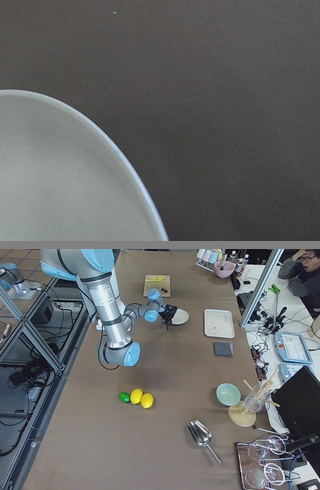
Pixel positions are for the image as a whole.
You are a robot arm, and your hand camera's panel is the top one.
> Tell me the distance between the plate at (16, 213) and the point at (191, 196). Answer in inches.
Approximately 3.8 in.
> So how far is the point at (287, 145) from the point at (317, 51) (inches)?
Approximately 1.9 in.
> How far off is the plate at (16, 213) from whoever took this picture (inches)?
Approximately 8.5 in.
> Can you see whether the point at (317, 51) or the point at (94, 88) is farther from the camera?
The point at (94, 88).
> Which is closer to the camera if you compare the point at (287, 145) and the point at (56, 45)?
The point at (287, 145).
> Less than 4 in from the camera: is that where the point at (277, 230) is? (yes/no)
No.
